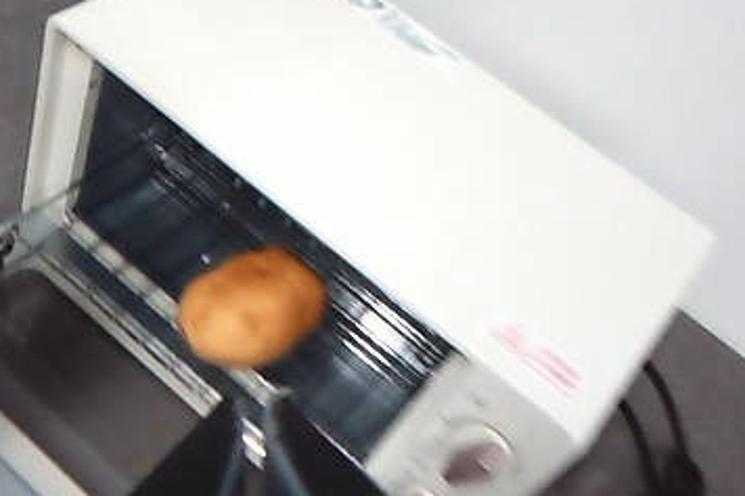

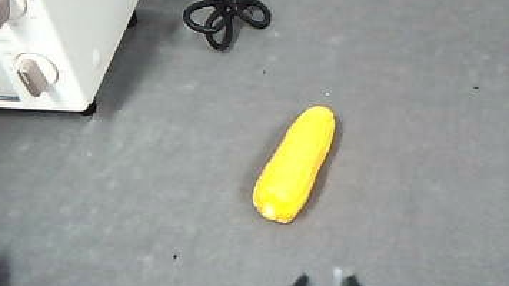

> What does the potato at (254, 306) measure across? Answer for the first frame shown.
Close to 0.083 metres.
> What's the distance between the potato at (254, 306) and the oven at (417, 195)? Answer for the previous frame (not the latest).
About 0.108 metres.
